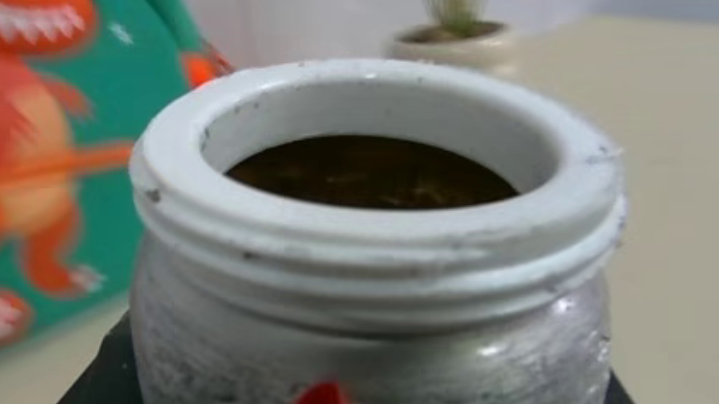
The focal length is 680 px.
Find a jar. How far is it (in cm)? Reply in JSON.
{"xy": [457, 322], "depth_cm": 5.2}
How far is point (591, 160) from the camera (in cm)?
6.0
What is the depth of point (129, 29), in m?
0.38
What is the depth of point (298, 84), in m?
0.07
